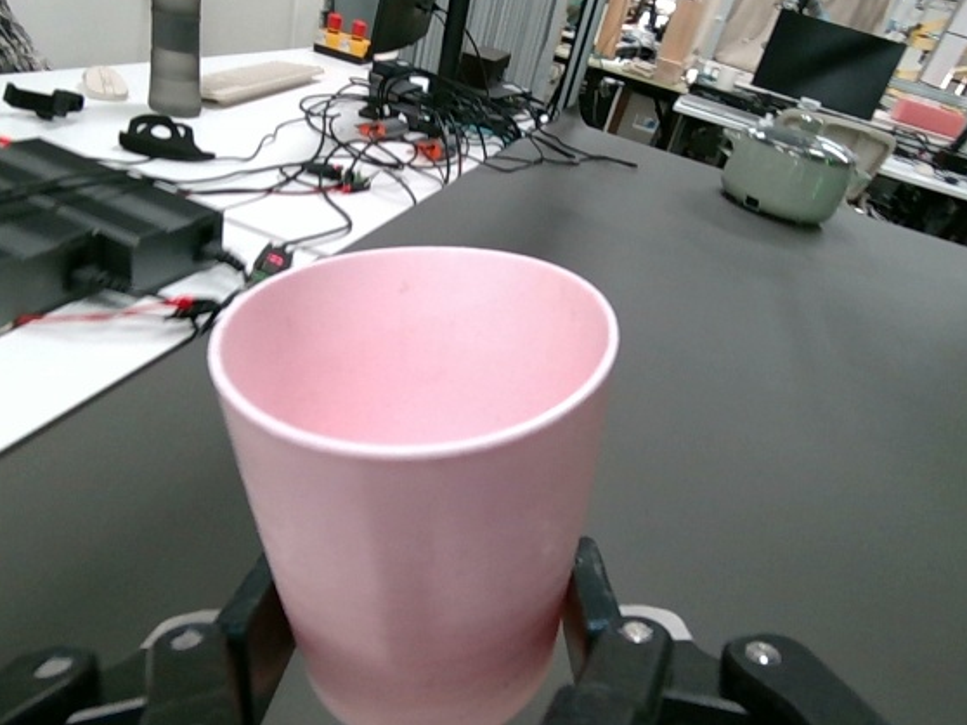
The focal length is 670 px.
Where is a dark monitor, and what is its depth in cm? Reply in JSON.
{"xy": [825, 61], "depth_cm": 275.0}
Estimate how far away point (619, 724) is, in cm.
8.4
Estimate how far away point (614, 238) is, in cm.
103.4
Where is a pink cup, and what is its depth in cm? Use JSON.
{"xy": [413, 391], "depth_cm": 15.2}
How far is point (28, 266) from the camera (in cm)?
52.4
